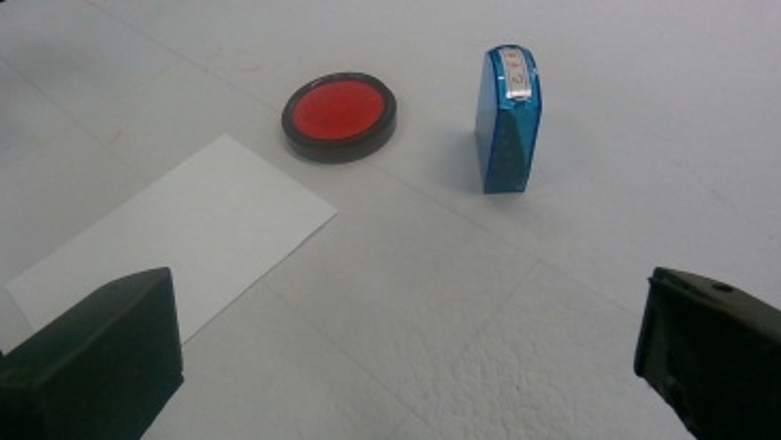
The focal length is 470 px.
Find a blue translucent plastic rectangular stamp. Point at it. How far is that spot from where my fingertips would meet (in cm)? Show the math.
Where the fingertips would meet: at (400, 282), depth: about 11.2 cm
Blue translucent plastic rectangular stamp: at (506, 122), depth: about 20.7 cm
Forward = object depth - fingertip depth = 20.7 - 11.2 = 9.5 cm
Right of the fingertips: about 5.5 cm
Down from the fingertips: about -6.6 cm
Total distance = sqrt(forward^2 + right^2 + down^2) = sqrt(9.5^2 + 5.5^2 + (-6.6)^2) = 12.8 cm
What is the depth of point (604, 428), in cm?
17.1
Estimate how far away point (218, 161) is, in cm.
28.3
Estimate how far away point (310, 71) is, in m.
0.325
